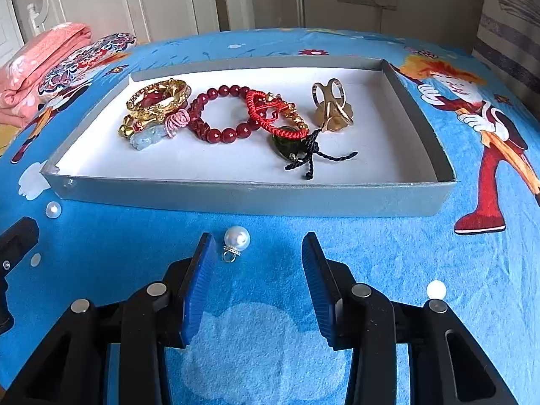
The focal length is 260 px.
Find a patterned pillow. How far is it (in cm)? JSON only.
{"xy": [71, 70], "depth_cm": 57.0}
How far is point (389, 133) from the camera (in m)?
0.191
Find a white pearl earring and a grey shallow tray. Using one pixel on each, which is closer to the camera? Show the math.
White pearl earring: pixel (236, 238), depth ~ 13.4 cm
Grey shallow tray: pixel (400, 173), depth ~ 16.2 cm
Depths: 13.4 < 16.2
Closer: white pearl earring
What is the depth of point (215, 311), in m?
0.117
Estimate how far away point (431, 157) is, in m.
0.145
